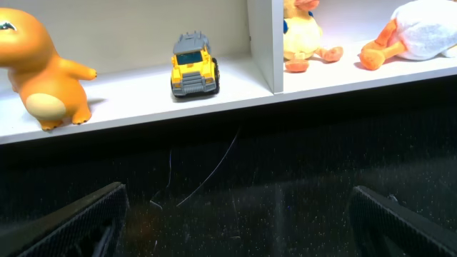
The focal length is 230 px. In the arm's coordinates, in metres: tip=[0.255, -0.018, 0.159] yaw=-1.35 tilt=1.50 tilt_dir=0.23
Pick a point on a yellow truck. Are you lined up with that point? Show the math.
Yellow truck: pixel (194, 65)
Spot straight below the gripper: below the picture
Error right in the picture ~ -0.052 m
Error up in the picture ~ 0.227 m
Picture right, in the arm's axes = (cos(yaw), sin(yaw)) = (cos(-1.35), sin(-1.35)) = (0.219, -0.976)
Picture up, in the arm's axes = (-sin(yaw), cos(yaw)) = (0.976, 0.219)
Move = error right * picture right + error up * picture up = -0.052 * (0.219, -0.976) + 0.227 * (0.976, 0.219) = (0.210, 0.100) m
Goal = tip + move = (0.255, -0.018) + (0.210, 0.100) = (0.465, 0.082) m
Distance to move = sqrt(0.210**2 + 0.100**2) = 0.233 m
Lined up (within 0.02 m)? 0.233 >= 0.02, so no
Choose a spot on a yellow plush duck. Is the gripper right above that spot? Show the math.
Yellow plush duck: pixel (303, 36)
Spot straight below the gripper: below the picture
Error right in the picture ~ 0.101 m
Error up in the picture ~ 0.308 m
Picture right, in the arm's axes = (cos(yaw), sin(yaw)) = (cos(-1.35), sin(-1.35)) = (0.219, -0.976)
Picture up, in the arm's axes = (-sin(yaw), cos(yaw)) = (0.976, 0.219)
Move = error right * picture right + error up * picture up = 0.101 * (0.219, -0.976) + 0.308 * (0.976, 0.219) = (0.323, -0.031) m
Goal = tip + move = (0.255, -0.018) + (0.323, -0.031) = (0.578, -0.049) m
Distance to move = sqrt(0.323**2 + (-0.031)**2) = 0.324 m
Lined up (within 0.02 m)? 0.324 >= 0.02, so no
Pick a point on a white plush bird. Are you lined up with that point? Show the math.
White plush bird: pixel (421, 32)
Spot straight below the gripper: below the picture
Error right in the picture ~ 0.231 m
Error up in the picture ~ 0.256 m
Picture right, in the arm's axes = (cos(yaw), sin(yaw)) = (cos(-1.35), sin(-1.35)) = (0.219, -0.976)
Picture up, in the arm's axes = (-sin(yaw), cos(yaw)) = (0.976, 0.219)
Move = error right * picture right + error up * picture up = 0.231 * (0.219, -0.976) + 0.256 * (0.976, 0.219) = (0.300, -0.169) m
Goal = tip + move = (0.255, -0.018) + (0.300, -0.169) = (0.555, -0.187) m
Distance to move = sqrt(0.300**2 + (-0.169)**2) = 0.344 m
Lined up (within 0.02 m)? 0.344 >= 0.02, so no
